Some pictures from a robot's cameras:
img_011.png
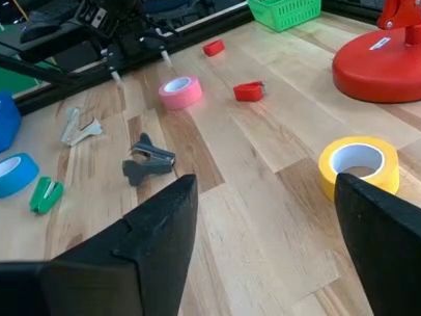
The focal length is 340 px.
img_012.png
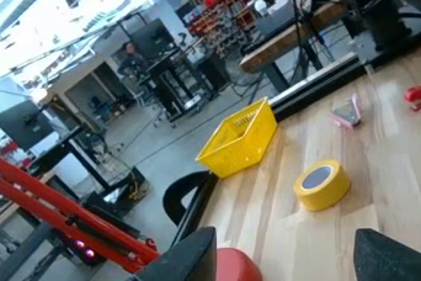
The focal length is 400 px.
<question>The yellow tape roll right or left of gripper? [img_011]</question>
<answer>right</answer>
